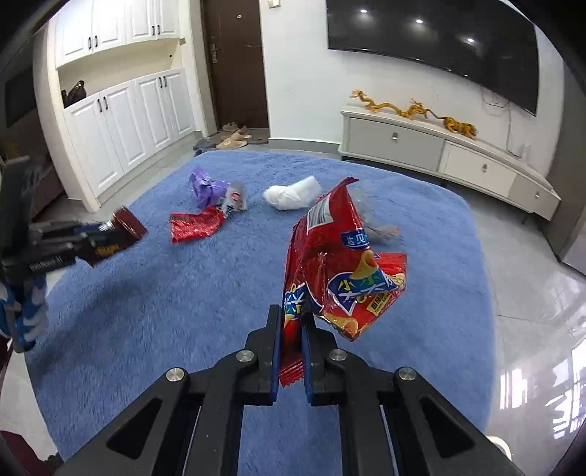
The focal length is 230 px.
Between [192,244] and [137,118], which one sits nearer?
[192,244]

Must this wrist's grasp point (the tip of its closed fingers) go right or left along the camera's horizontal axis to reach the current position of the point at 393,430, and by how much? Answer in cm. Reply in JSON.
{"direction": "right", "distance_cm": 3.4}

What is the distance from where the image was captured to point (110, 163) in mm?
1300

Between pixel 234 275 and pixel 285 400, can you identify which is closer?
pixel 285 400

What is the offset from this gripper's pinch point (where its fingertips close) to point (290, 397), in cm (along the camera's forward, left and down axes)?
(0.3, 0.0, 6.2)

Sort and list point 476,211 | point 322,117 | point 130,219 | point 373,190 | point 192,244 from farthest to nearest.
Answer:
point 322,117, point 476,211, point 373,190, point 192,244, point 130,219

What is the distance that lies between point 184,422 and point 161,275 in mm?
195

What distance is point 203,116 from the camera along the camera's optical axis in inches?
79.19

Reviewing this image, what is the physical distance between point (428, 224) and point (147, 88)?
232.6cm

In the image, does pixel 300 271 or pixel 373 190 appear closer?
pixel 300 271

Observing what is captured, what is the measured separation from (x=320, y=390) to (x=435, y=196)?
33.9 centimetres

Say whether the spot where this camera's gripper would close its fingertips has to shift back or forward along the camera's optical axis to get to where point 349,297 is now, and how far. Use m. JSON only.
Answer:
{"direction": "back", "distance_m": 0.036}

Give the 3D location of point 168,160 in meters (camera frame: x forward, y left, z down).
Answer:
(1.777, 1.141, -0.891)

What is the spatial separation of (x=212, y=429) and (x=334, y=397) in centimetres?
4.1

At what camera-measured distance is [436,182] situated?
4.087 ft

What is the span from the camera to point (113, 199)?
4.560 feet

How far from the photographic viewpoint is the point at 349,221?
0.092 metres

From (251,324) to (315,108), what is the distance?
158.6 centimetres

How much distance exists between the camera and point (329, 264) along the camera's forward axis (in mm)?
96

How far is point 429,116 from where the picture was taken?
1.001m

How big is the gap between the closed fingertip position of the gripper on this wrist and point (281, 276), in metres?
0.079

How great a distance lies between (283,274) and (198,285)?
8.4 centimetres

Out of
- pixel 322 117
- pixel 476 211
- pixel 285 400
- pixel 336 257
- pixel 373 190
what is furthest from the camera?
pixel 322 117

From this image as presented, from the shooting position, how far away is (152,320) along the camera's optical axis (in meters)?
0.176

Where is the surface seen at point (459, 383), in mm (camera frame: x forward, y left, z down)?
(117, -135, 102)

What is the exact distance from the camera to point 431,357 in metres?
0.139

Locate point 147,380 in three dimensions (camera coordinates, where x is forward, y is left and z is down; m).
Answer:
(0.136, 0.116, 0.103)
